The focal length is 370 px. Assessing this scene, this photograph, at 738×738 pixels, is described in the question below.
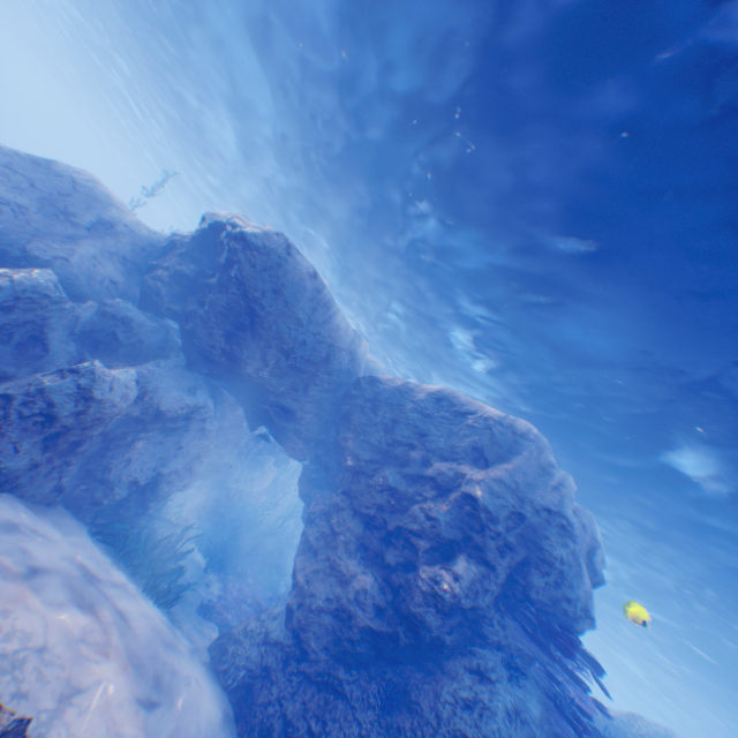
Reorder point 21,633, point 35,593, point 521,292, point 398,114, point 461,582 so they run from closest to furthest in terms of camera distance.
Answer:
point 21,633
point 35,593
point 461,582
point 398,114
point 521,292

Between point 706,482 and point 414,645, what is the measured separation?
29.6 feet

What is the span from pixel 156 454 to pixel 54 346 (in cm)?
325

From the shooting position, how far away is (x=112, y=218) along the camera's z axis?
9.29m

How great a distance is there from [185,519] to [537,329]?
13828 mm

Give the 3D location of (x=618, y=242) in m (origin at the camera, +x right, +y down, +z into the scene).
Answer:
(4.95, -2.50, 7.32)

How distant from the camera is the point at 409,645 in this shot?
7.18 meters

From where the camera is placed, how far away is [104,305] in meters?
8.11

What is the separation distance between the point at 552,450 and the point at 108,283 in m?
16.3

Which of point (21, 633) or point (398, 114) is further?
point (398, 114)

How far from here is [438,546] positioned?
781 cm

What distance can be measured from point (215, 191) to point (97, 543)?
25936 millimetres

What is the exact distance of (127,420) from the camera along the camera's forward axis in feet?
26.9

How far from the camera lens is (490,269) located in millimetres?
10609

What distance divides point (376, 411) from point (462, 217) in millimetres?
5751

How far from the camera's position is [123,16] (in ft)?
58.3

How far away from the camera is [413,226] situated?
12.0 meters

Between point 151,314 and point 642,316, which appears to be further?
point 151,314

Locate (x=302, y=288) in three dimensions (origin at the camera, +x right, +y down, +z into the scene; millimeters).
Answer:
(-1600, -1934, 8906)

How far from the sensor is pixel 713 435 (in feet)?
28.8

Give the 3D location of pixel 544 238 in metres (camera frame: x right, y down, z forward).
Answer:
(4.06, -3.02, 8.52)

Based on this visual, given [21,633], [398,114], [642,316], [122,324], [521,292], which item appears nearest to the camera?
[21,633]

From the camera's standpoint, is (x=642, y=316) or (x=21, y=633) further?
(x=642, y=316)
